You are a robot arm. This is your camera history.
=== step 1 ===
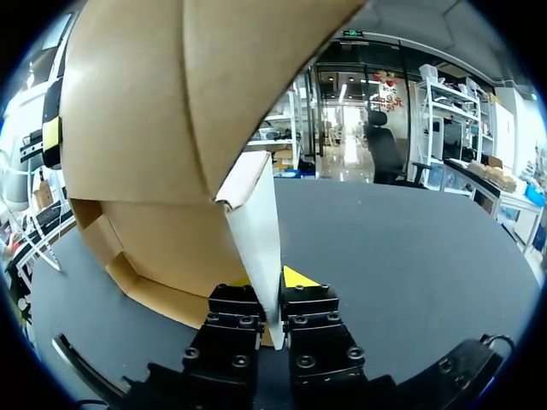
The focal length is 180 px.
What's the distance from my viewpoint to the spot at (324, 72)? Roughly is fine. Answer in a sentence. The estimated depth of the spot at (324, 72) from the camera is 279 cm.
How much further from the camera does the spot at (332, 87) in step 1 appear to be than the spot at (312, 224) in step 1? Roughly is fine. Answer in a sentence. The spot at (332, 87) in step 1 is farther from the camera than the spot at (312, 224) in step 1 by 262 cm.
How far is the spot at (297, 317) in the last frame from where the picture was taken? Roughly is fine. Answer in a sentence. The camera sees the spot at (297, 317) in the last frame at a depth of 6 cm.
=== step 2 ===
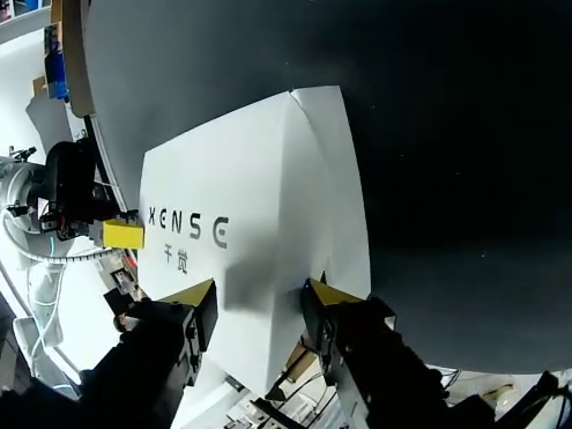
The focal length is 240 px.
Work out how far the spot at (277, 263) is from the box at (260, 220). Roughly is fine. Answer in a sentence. The 3D distance between the spot at (277, 263) and the box at (260, 220) comes to 2 cm.
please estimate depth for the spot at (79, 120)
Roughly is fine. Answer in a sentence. Seen from the camera, the spot at (79, 120) lies at a depth of 160 cm.
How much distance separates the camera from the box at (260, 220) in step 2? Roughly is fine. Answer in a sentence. The camera is separated from the box at (260, 220) in step 2 by 10 cm.
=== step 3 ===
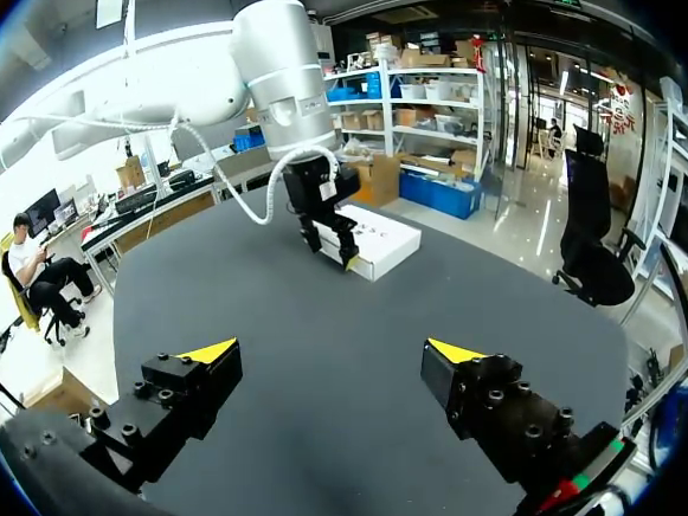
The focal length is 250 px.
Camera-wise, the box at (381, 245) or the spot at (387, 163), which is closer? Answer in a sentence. Of the two, the box at (381, 245) and the spot at (387, 163), the one nearest the camera is the box at (381, 245).
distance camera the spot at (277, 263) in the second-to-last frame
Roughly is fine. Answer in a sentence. Measured from the camera, the spot at (277, 263) in the second-to-last frame is 10 cm away.
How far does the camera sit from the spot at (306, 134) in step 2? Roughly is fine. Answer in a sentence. In camera coordinates, the spot at (306, 134) in step 2 has a depth of 10 cm.
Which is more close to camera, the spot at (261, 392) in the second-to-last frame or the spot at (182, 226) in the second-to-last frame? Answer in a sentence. Of the spot at (182, 226) in the second-to-last frame and the spot at (261, 392) in the second-to-last frame, the one nearer the lens is the spot at (261, 392) in the second-to-last frame.
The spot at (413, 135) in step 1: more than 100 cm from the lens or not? yes
